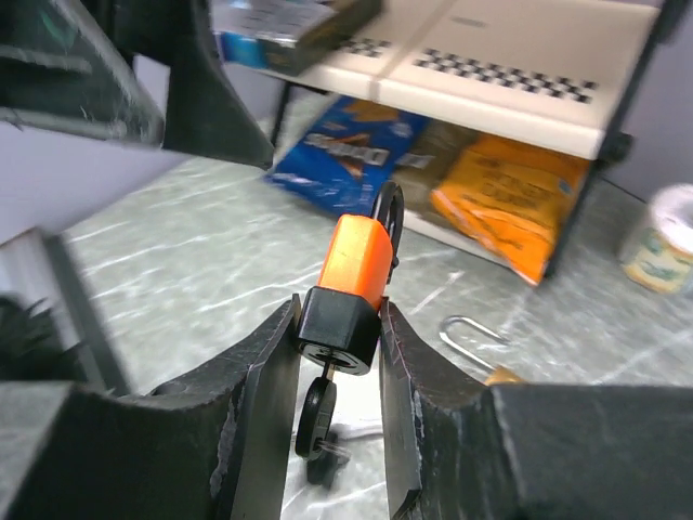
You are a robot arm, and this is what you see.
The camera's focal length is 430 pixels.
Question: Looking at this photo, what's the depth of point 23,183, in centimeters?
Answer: 66.9 cm

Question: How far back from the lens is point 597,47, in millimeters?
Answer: 458 mm

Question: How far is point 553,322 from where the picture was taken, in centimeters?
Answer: 52.0 cm

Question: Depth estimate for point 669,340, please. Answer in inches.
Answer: 19.3 in

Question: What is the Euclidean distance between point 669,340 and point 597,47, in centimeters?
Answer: 34.3 cm

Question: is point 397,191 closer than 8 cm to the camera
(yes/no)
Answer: no

